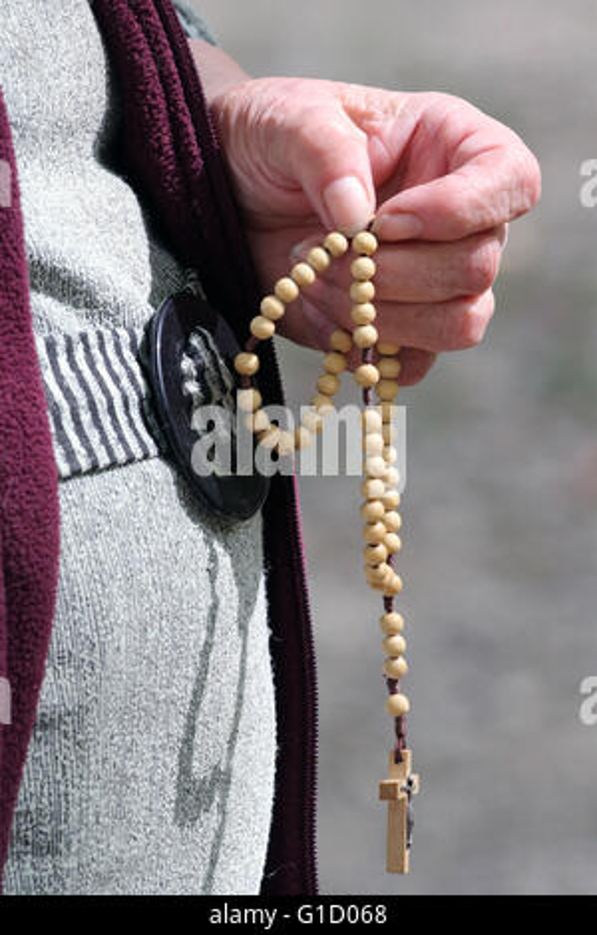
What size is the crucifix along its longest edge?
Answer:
0.038 metres
